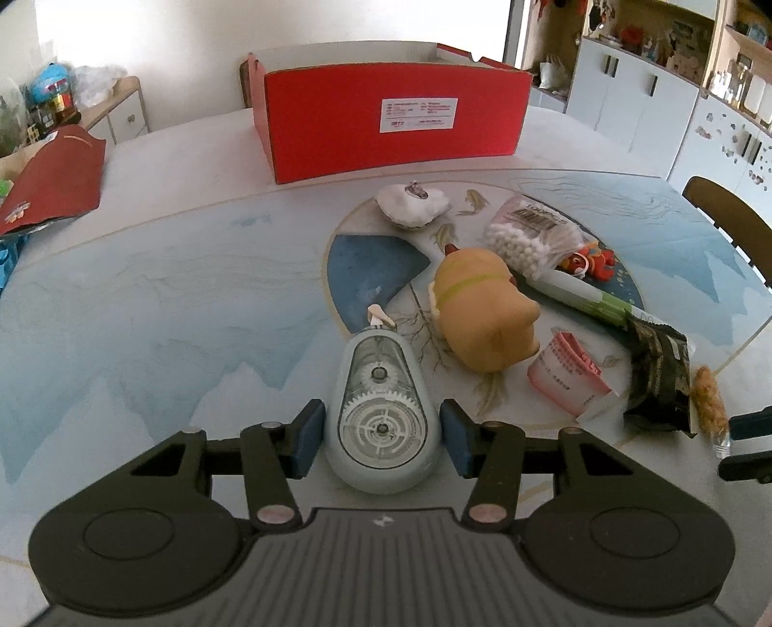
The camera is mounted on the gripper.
Hey, can you tell me if the yellow plush toy @ column 483, row 316 is narrower than 3cm?
=> no
To reach the red cardboard box @ column 344, row 105, does the yellow plush toy @ column 483, row 316 need to go left or right, judging by the image?
=> left
On screen, relative to the red cardboard box @ column 344, row 105, is the yellow plush toy @ column 483, row 316 up or down?
=> down
From the camera's point of view, does the red cardboard box @ column 344, row 105 need to move closer or farther to get to the yellow plush toy @ column 483, row 316?
=> closer
